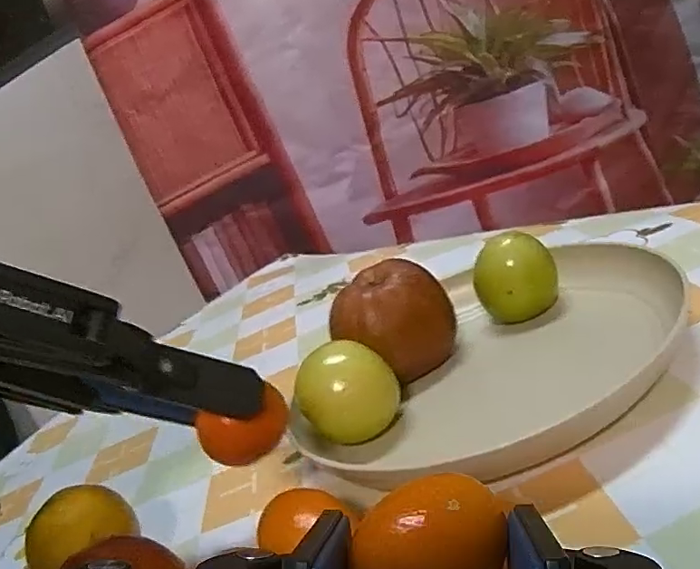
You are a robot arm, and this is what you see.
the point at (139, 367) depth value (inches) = 8
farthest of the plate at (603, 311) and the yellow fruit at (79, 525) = plate
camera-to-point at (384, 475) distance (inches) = 9
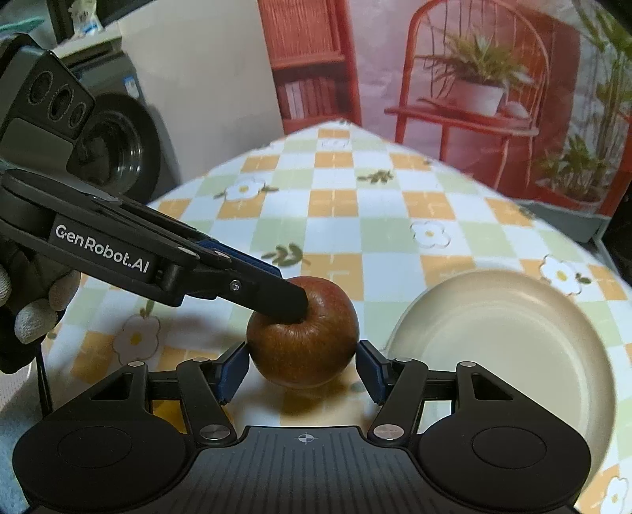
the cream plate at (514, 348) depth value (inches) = 7
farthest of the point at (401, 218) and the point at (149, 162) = point at (149, 162)
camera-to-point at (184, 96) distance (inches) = 37
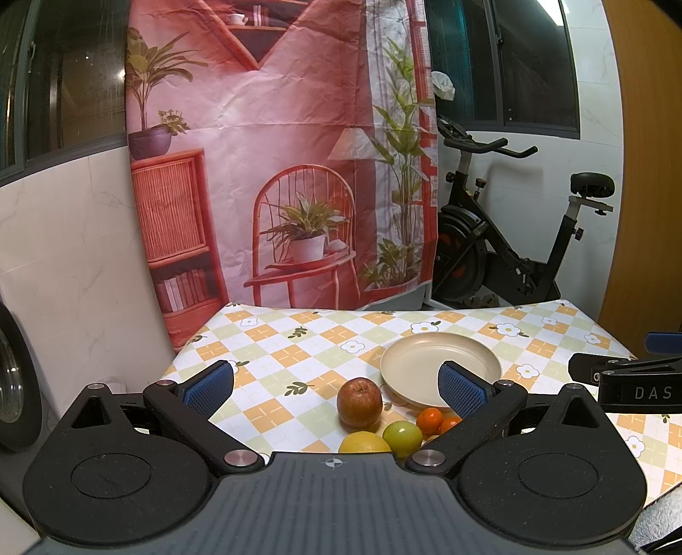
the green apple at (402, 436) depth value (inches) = 13
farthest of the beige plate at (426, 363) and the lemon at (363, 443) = beige plate
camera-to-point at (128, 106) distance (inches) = 24
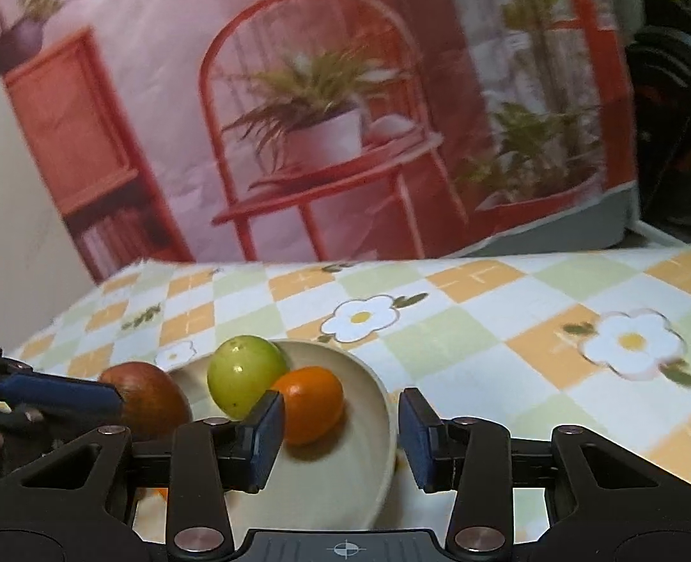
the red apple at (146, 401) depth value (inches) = 9
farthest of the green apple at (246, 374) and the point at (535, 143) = point at (535, 143)
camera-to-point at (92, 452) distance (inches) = 3
